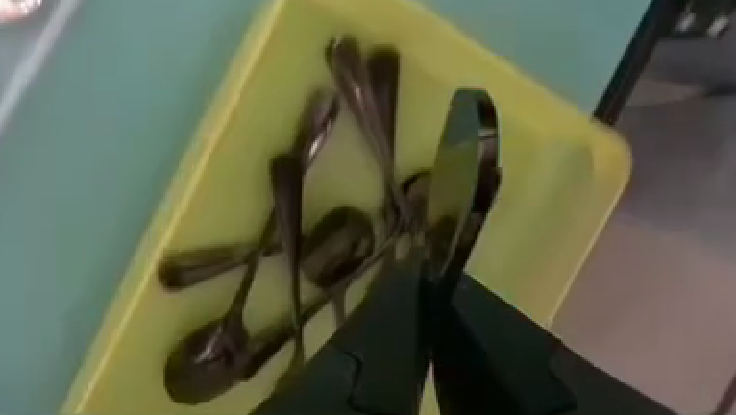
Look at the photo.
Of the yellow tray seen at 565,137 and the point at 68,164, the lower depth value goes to the point at 68,164.
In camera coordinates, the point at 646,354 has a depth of one hundred seventy-two centimetres.
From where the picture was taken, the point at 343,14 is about twenty-nine centimetres away.
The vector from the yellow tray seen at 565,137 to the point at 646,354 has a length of one hundred sixty centimetres.
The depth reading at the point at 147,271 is twenty-nine centimetres.
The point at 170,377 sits thirty-one centimetres from the camera.
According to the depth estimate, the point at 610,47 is thirty-five centimetres from the camera.
